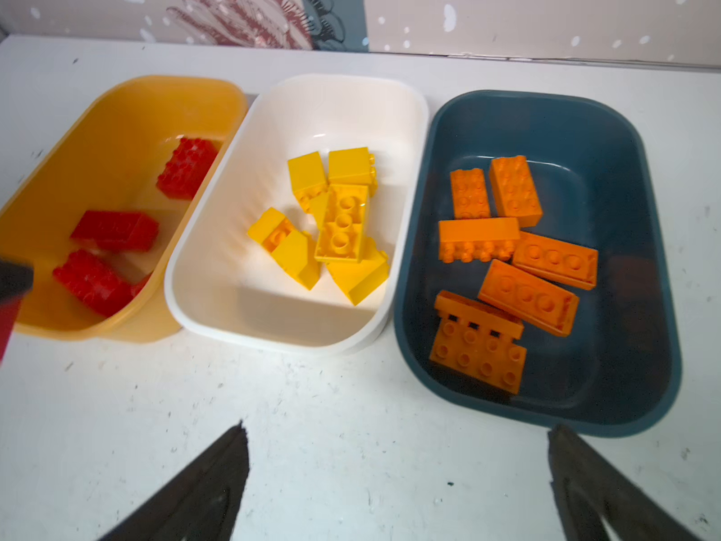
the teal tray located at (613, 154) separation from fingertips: 27.4 centimeters
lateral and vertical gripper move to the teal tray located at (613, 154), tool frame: right 17.7 centimeters and up 5.4 centimeters
